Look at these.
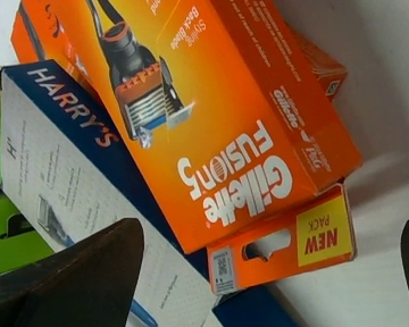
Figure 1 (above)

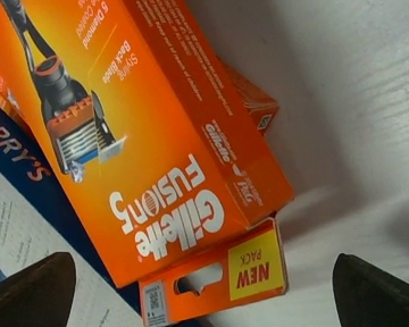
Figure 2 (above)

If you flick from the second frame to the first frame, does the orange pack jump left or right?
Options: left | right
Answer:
right
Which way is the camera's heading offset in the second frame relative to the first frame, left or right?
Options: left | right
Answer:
right
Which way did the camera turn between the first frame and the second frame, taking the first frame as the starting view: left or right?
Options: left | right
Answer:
right
